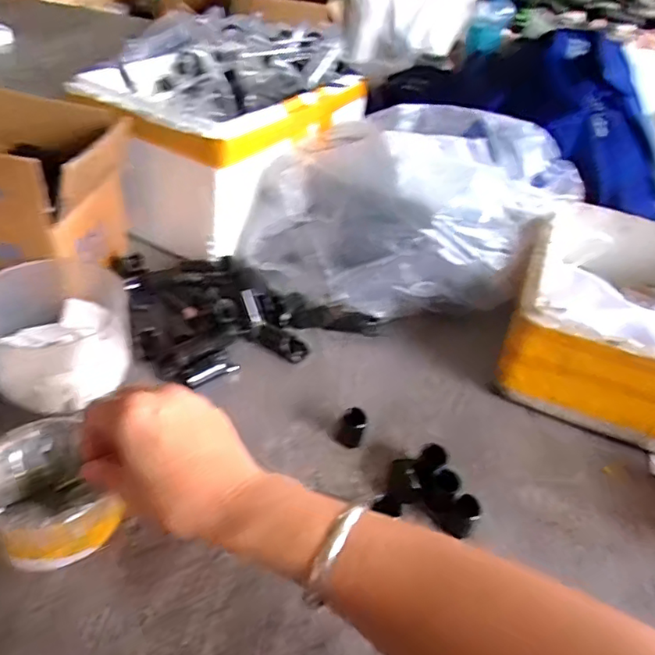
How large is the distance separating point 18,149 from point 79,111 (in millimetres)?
85

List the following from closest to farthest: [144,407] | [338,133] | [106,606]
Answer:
[144,407]
[106,606]
[338,133]

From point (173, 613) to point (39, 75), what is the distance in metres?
1.133

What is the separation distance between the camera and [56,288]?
0.502m

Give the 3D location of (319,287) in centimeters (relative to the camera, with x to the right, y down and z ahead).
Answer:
(-0.8, -4.2, 59.5)

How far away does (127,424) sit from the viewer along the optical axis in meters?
0.310

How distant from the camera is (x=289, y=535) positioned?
281 mm

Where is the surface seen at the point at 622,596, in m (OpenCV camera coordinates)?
(0.211, 0.192, 0.400)

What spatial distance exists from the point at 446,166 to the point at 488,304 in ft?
0.488

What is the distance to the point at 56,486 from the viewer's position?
0.384m

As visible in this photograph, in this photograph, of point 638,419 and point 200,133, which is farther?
point 200,133

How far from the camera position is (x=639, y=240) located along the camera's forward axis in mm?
638

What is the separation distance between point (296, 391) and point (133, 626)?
23.4 centimetres

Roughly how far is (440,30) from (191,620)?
1.875m

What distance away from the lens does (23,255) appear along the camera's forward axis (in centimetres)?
50.5

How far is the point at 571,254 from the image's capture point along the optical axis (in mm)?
666

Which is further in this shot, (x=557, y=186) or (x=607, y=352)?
(x=557, y=186)

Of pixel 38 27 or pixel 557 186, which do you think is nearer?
pixel 557 186

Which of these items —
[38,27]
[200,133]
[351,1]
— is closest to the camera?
[200,133]

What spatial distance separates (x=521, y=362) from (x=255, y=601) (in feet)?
0.985

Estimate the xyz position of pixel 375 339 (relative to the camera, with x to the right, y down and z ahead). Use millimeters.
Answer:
(49, 12, 578)

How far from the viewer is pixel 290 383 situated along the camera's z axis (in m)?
0.526

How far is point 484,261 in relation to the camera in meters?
0.578
